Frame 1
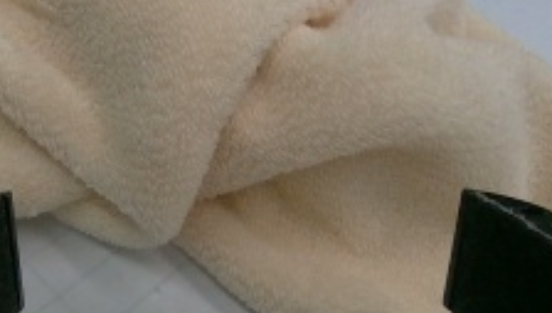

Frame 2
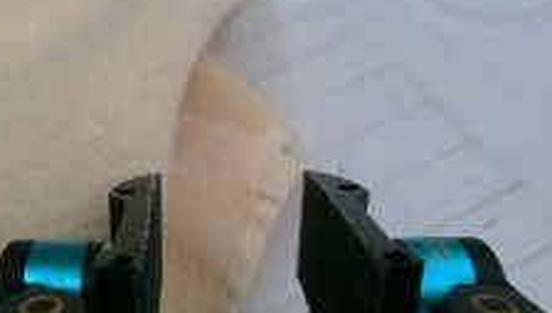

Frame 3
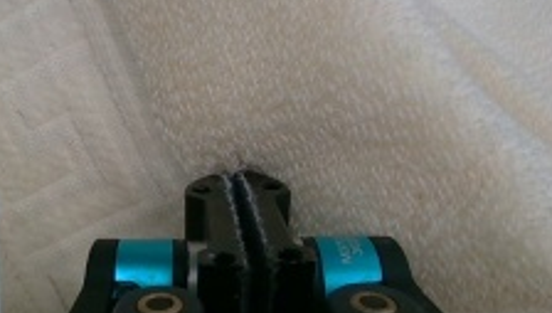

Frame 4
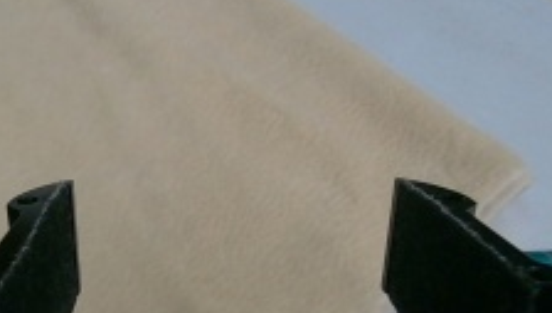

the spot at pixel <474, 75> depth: 28.8 centimeters
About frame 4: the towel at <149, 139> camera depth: 23.9 centimeters
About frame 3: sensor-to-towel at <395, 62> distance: 12.0 centimeters
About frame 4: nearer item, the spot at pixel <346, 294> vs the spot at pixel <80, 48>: the spot at pixel <346, 294>
